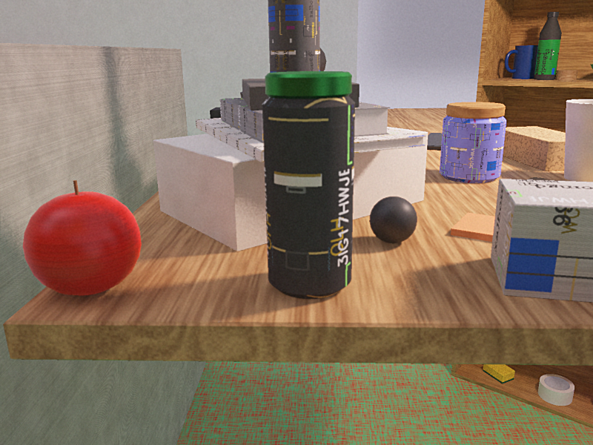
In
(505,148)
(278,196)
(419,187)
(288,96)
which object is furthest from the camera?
(505,148)

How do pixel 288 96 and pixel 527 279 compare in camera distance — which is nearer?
pixel 288 96

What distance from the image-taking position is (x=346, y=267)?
1.205ft

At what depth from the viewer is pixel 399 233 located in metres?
0.451

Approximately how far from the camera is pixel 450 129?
2.217ft

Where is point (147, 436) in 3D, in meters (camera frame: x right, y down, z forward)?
(-0.368, 0.527, 1.272)

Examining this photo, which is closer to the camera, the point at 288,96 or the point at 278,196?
the point at 288,96

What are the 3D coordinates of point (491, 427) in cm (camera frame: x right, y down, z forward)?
(59.7, 62.6, 157.9)

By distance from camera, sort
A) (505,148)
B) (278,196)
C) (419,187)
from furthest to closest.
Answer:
(505,148)
(419,187)
(278,196)

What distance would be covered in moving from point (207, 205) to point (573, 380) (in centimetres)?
174.9

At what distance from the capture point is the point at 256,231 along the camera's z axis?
0.464 m

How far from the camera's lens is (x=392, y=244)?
1.539 feet

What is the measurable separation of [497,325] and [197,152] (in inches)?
11.68

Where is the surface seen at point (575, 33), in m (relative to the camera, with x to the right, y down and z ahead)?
(0.822, -0.556, 1.522)

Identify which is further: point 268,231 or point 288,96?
point 268,231

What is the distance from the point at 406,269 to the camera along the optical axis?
41.4 cm

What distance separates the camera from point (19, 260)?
73.2 centimetres

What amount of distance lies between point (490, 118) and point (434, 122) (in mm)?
645

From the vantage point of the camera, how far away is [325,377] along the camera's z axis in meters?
1.838

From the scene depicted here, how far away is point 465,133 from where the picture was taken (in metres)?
0.661

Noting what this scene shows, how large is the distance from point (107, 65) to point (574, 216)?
94.9cm

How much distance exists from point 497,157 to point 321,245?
1.373 ft

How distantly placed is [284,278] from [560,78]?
1.412m
